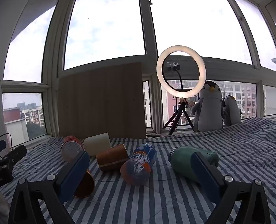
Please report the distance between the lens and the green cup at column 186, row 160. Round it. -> 0.24 m
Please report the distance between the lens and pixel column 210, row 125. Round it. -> 0.56 m
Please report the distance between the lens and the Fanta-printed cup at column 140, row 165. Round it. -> 0.23 m
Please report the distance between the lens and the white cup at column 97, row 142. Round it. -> 0.40 m
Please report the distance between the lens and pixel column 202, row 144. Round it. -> 0.41 m
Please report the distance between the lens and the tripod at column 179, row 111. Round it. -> 0.58 m
